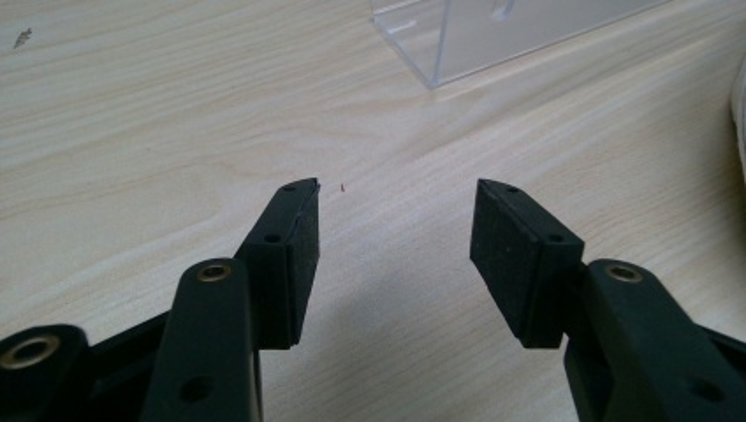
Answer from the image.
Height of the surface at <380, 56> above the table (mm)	0
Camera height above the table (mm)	126
